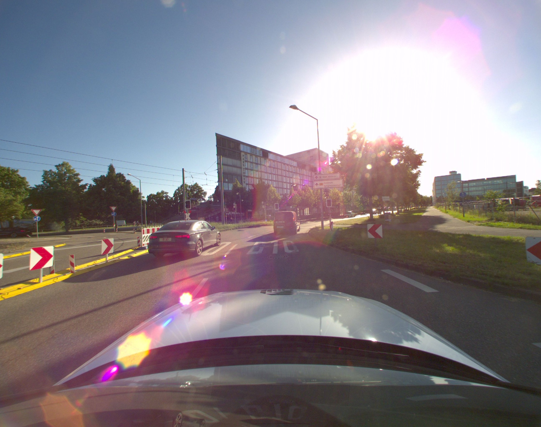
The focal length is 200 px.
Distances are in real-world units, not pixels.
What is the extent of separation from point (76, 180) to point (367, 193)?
53867mm

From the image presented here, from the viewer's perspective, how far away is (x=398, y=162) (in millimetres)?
25452

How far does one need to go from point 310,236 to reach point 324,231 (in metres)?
1.90

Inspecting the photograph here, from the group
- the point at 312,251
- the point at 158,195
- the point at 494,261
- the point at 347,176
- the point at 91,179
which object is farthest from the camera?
the point at 158,195

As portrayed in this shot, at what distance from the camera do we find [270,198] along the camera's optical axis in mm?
47796

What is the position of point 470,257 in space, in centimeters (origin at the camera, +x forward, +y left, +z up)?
(549, -532, -122)

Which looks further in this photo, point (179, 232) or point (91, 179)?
point (91, 179)

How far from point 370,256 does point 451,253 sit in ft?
7.49

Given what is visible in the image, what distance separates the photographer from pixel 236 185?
55830mm

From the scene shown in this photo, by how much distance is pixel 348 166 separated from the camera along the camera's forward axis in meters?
23.9

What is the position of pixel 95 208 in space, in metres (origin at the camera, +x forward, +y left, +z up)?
(35.95, 31.76, 0.72)

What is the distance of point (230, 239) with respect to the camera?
1357cm

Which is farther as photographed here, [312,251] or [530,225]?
[530,225]

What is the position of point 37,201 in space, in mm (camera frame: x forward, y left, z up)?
(34055, 39840, 1790)

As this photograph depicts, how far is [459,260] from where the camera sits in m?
5.18

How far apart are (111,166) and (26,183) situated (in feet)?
103

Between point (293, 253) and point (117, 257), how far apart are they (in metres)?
7.01

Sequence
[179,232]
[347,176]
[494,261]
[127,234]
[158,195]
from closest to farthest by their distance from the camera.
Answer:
[494,261] < [179,232] < [127,234] < [347,176] < [158,195]

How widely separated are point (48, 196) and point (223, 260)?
4668 centimetres

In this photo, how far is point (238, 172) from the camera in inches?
2918

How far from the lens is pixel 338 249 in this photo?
333 inches

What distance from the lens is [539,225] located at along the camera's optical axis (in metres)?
12.2
